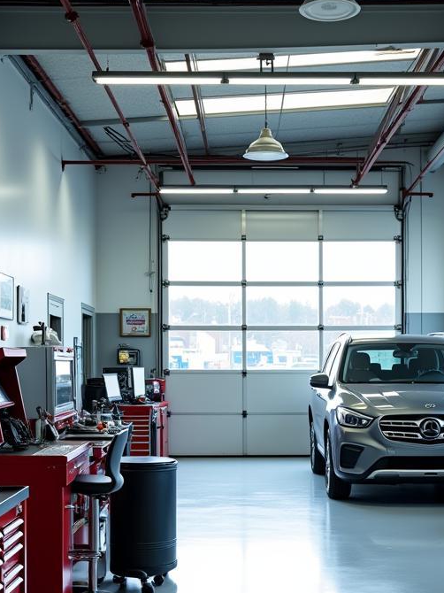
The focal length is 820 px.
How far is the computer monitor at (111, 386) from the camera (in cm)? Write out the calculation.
Endpoints: (109, 373), (115, 402)
Physical size ≈ 33.4 cm
Apparent size = √((115 − 109)² + (402 − 373)²) = 30 px
Depth = focal length × physical size ÷ apparent size = 820 × 33.4 ÷ 30 = 912.9 cm
